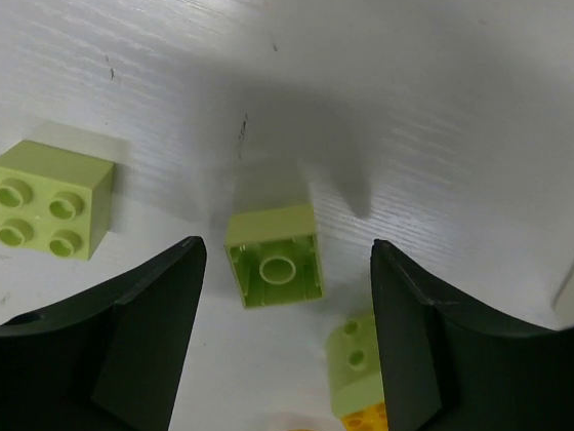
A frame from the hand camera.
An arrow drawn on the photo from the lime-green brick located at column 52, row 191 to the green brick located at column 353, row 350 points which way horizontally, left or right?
Right
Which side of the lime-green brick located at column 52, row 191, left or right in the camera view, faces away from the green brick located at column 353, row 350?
Left
